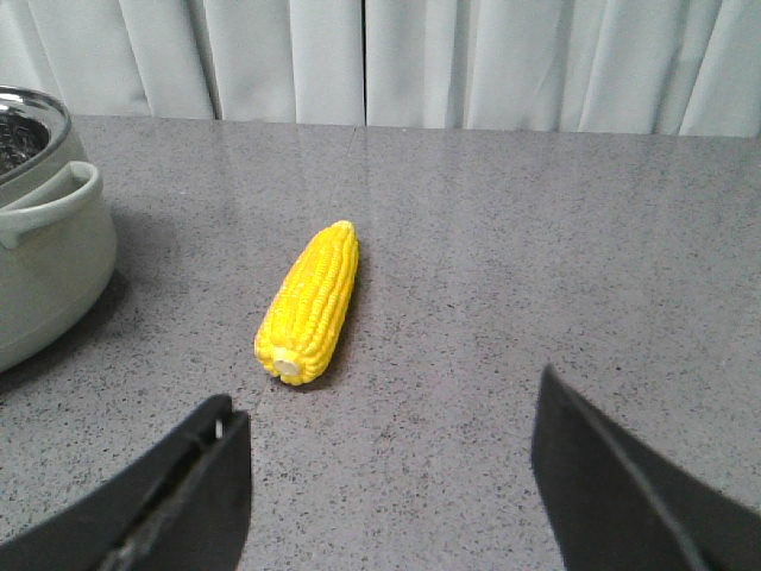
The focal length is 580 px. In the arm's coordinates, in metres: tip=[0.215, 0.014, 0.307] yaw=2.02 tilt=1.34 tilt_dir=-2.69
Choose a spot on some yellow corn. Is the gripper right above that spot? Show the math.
Yellow corn: pixel (297, 338)
Going straight down, the gripper lands: below the picture
Gap right in the picture: about -0.059 m
Gap up in the picture: about 0.203 m
Picture right, in the arm's axes = (cos(yaw), sin(yaw)) = (cos(2.02), sin(2.02)) = (-0.434, 0.901)
Picture up, in the arm's axes = (-sin(yaw), cos(yaw)) = (-0.901, -0.434)
Move = gap right * picture right + gap up * picture up = -0.059 * (-0.434, 0.901) + 0.203 * (-0.901, -0.434) = (-0.157, -0.141) m
Target = tip + move = (0.215, 0.014) + (-0.157, -0.141) = (0.058, -0.127) m
Distance to move = sqrt((-0.157)^2 + (-0.141)^2) = 0.211 m
Lined up (within 0.02 m)? 0.211 >= 0.02, so no
